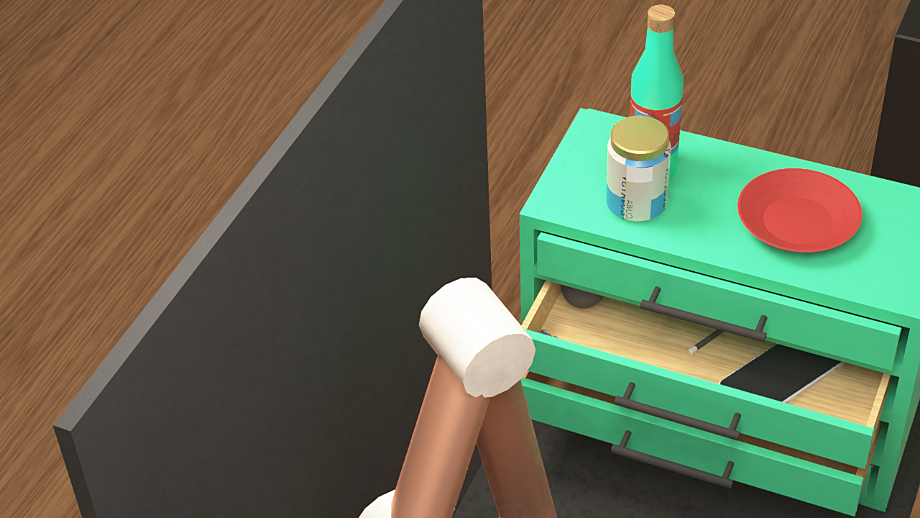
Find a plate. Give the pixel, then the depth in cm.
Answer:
(799,209), 199.2 cm

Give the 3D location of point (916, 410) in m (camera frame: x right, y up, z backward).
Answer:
(0.598, -0.198, -2.219)

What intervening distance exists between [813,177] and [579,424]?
0.409m

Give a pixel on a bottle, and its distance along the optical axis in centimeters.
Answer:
[660,79], 193.5 centimeters

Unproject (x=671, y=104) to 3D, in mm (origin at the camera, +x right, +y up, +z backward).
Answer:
(244, 178, -1958)

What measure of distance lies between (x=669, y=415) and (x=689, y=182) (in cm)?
28.9

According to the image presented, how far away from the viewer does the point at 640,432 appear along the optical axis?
6.666 ft

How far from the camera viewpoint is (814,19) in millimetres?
4383

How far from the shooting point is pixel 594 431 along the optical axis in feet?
6.778

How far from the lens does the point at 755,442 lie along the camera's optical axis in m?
2.060

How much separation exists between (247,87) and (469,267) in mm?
1838

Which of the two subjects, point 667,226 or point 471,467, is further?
point 471,467

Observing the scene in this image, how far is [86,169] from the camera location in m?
4.065

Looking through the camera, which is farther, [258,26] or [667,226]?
[258,26]

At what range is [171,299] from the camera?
170.5cm

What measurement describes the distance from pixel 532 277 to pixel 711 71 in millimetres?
2289

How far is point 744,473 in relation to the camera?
2.006 meters

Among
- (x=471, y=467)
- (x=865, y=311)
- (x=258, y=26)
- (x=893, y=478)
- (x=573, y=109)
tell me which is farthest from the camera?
(x=258, y=26)

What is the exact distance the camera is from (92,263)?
150.92 inches
